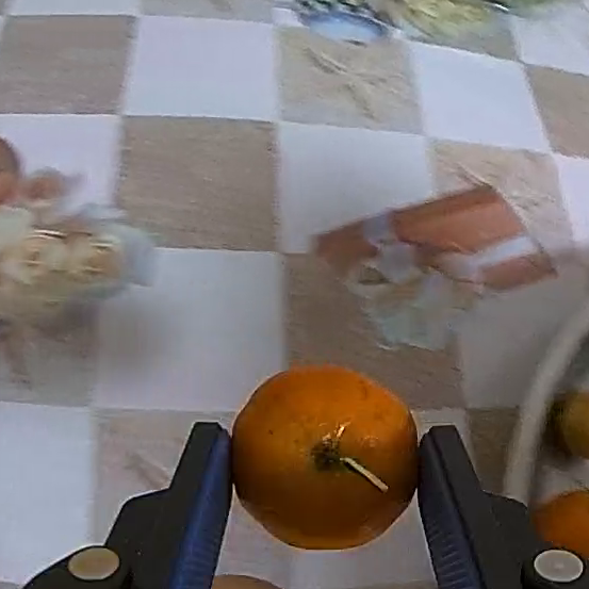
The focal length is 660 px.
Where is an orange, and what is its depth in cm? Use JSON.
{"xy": [326, 448], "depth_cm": 11.2}
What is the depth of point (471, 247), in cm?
26.2
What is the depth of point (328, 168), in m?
0.265
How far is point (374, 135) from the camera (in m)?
0.277
